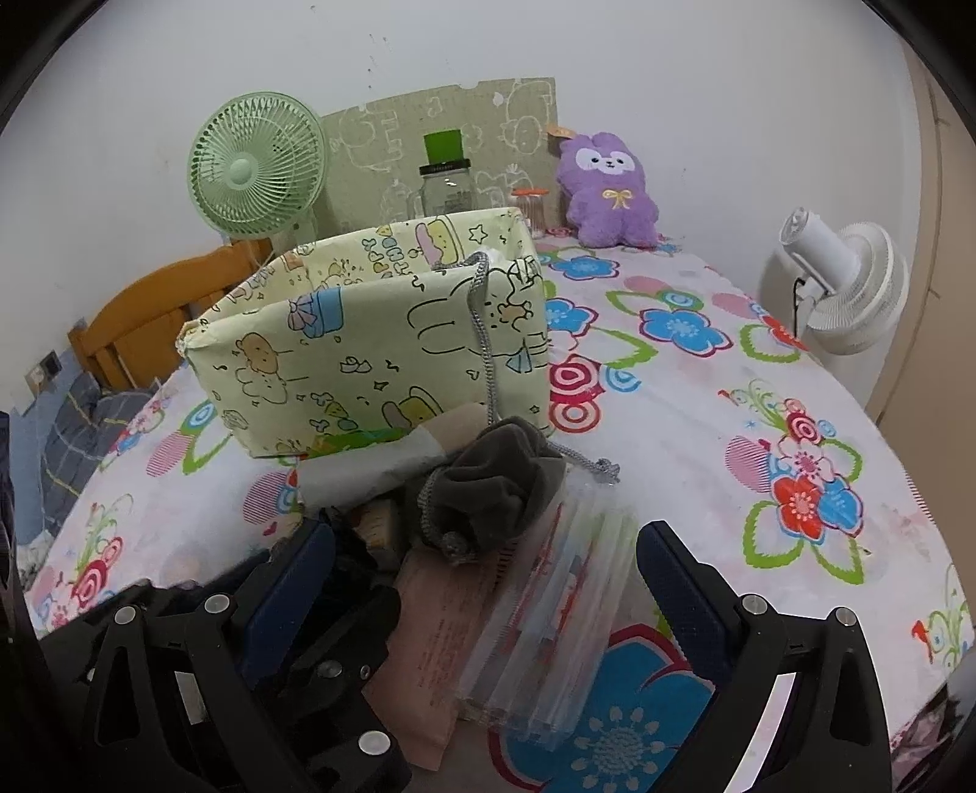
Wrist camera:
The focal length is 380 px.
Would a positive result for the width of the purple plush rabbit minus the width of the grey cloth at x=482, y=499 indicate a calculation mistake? no
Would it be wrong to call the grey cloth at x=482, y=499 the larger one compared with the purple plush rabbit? yes
